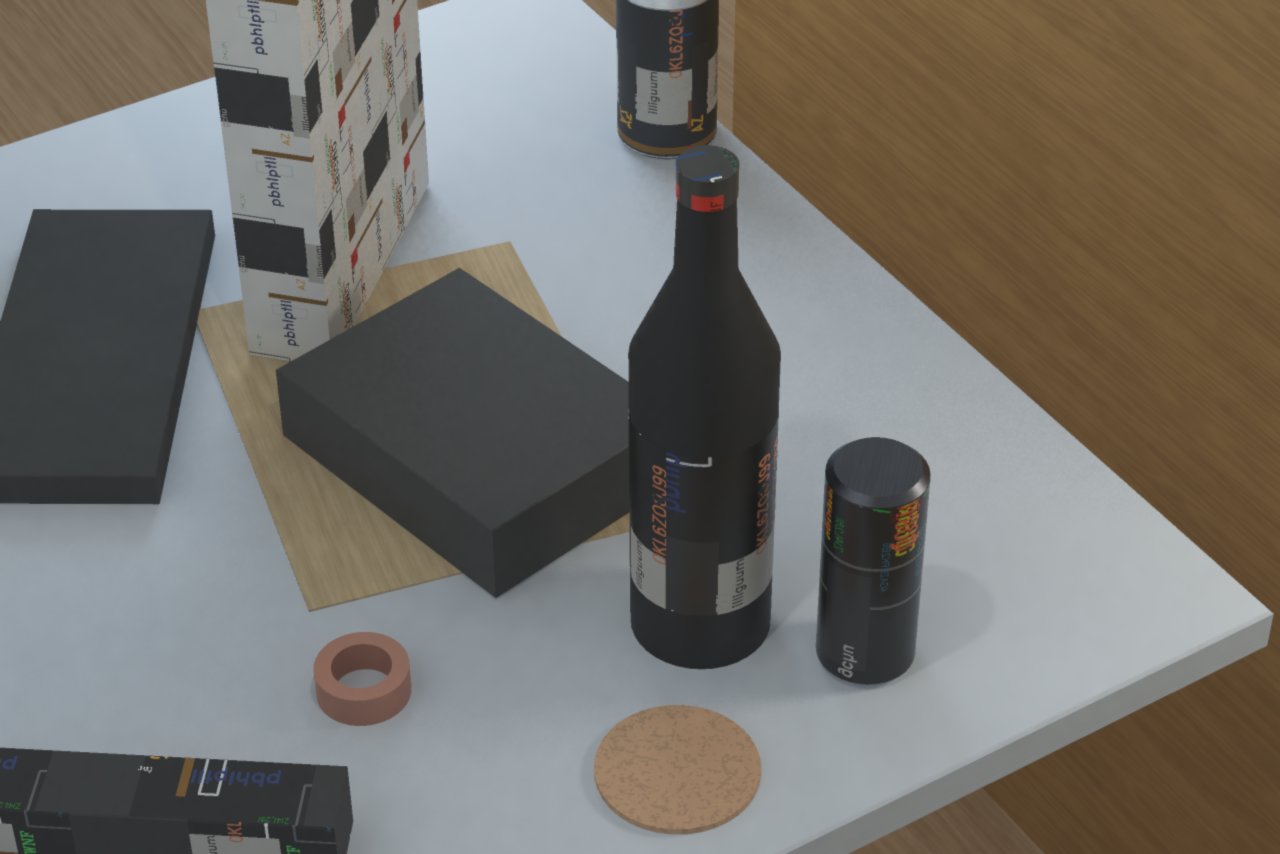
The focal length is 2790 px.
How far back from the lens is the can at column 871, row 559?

~1.40 m

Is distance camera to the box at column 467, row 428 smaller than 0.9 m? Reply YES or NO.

NO

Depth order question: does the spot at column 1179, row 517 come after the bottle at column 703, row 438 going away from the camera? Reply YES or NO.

YES

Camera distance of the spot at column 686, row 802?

~1.40 m

